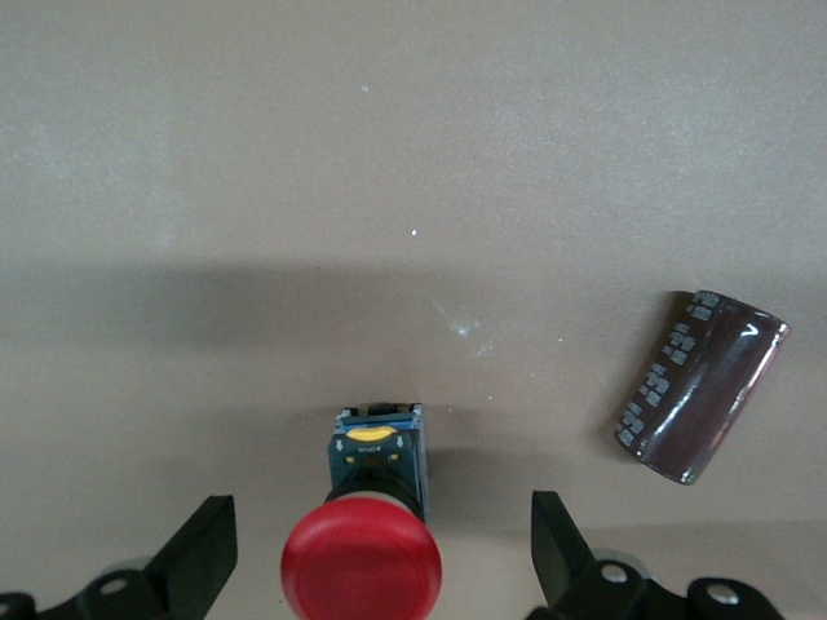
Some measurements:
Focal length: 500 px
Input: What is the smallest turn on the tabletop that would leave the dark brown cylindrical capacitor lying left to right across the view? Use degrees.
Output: 65°.
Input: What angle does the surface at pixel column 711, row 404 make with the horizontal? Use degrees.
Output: 13°.
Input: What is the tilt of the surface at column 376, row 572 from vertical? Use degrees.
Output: 86°.
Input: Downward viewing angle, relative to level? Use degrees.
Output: 80°.
